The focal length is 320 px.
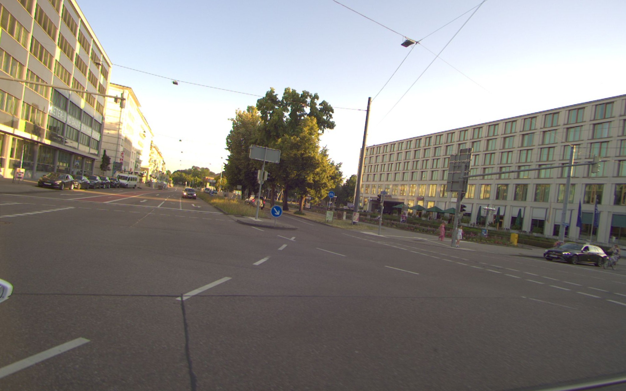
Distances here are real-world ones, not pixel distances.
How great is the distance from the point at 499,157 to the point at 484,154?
3704mm

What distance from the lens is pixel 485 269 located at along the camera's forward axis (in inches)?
452

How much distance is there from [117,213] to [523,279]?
54.1 ft

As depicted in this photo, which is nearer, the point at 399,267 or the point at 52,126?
the point at 399,267

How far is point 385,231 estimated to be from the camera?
2928 centimetres

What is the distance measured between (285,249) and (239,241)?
5.31 feet

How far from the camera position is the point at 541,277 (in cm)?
1131

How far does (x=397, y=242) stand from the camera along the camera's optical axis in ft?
66.0

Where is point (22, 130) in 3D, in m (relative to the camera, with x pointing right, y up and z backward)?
(-30.15, 7.33, -33.18)

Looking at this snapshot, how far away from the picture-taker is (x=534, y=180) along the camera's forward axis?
2284 inches

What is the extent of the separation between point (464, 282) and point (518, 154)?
6476 cm

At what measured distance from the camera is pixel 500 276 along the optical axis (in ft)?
33.3

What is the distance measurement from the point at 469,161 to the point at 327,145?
1794cm

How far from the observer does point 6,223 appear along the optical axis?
8.21m

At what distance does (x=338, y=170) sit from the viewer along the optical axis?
1625 inches

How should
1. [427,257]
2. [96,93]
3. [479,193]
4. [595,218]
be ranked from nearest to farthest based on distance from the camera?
[427,257], [96,93], [595,218], [479,193]

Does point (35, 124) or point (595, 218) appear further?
point (595, 218)

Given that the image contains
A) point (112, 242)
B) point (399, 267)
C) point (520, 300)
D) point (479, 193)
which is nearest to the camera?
point (520, 300)

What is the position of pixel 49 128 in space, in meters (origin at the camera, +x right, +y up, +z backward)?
(-32.87, 9.01, -39.86)

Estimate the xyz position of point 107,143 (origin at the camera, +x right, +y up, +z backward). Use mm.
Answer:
(-49363, 13990, -76702)

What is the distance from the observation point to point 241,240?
10.8 meters

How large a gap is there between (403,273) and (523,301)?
2.68 meters
